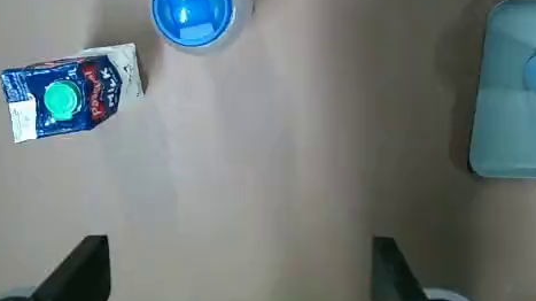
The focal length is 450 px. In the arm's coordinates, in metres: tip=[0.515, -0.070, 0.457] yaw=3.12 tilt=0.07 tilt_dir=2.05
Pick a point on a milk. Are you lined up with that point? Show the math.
Milk: at (70, 98)
Where the gripper would land: (254, 72)
Error right in the image ≈ -0.172 m
Error up in the image ≈ 0.003 m
Image right, in the arm's axes = (cos(yaw), sin(yaw)) = (cos(3.12), sin(3.12)) = (-1.000, 0.022)
Image up, in the arm's axes = (-sin(yaw), cos(yaw)) = (-0.022, -1.000)
Move = error right × image right + error up × image up = -0.172 × (-1.000, 0.022) + 0.003 × (-0.022, -1.000) = (0.172, -0.007) m
Goal = tip + move = (0.515, -0.070) + (0.172, -0.007) = (0.687, -0.077) m
Length of the move = √(0.172² + (-0.007)²) = 0.172 m
Lined up (within 0.02 m)? 0.172 ≥ 0.02, so no
